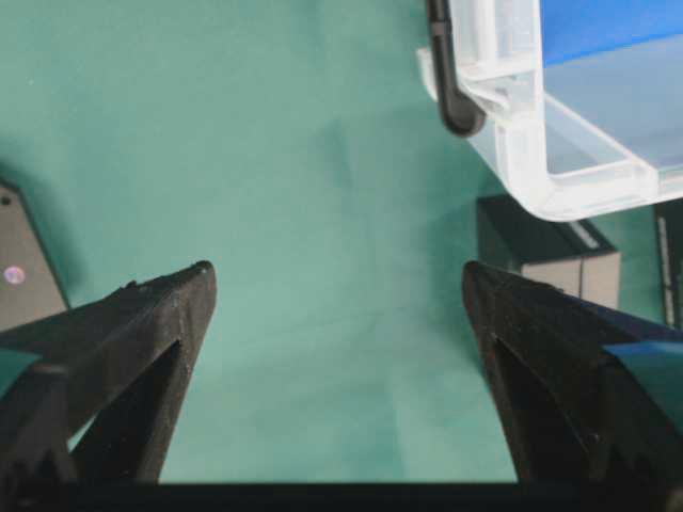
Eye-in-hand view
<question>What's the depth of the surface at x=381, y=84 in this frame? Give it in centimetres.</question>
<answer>38.5 cm, roughly.</answer>
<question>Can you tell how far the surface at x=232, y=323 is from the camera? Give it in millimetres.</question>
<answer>443 mm, roughly.</answer>
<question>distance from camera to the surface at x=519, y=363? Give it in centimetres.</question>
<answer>Depth: 13.8 cm.</answer>
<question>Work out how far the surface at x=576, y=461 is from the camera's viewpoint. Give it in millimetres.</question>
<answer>It's roughly 124 mm from the lens.</answer>
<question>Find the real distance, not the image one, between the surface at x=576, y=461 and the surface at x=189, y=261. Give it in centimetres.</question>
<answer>They're about 32.5 cm apart.</answer>
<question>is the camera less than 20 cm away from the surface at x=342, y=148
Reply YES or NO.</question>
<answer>NO.</answer>
